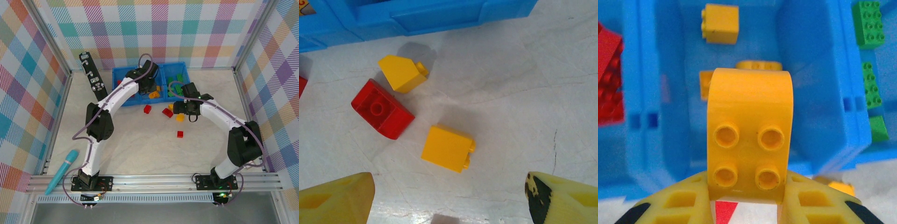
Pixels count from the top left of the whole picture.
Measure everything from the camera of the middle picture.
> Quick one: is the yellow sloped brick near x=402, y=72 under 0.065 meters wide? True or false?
true
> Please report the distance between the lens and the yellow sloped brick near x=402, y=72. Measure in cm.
16.5
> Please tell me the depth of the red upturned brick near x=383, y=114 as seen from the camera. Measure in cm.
17.9
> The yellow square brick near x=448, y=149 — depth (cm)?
16.1
